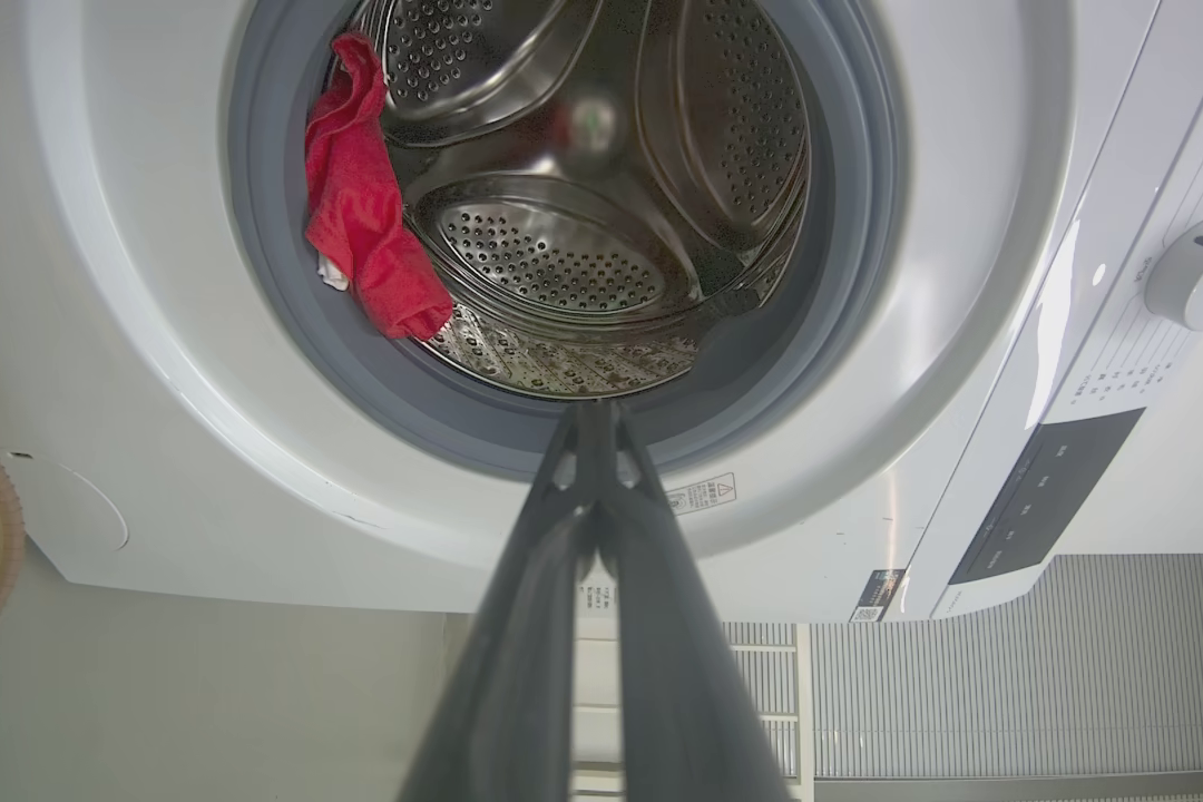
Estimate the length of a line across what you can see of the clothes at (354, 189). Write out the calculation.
Real span: about 15.3 cm
Endpoints: (325, 91), (400, 338)
Span in pixels = sqrt((400 - 325)^2 + (338 - 91)^2) = 258 px
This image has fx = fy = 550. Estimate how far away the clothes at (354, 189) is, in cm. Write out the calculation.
Depth = focal length * real span / span in pixels = 550 * 15.3 / 258 = 32.6 cm
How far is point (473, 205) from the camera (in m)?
0.67
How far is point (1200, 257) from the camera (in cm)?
26.1
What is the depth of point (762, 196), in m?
0.62
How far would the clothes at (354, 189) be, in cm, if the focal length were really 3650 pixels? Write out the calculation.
Depth = focal length * real span / span in pixels = 3650 * 15.3 / 258 = 216.5 cm
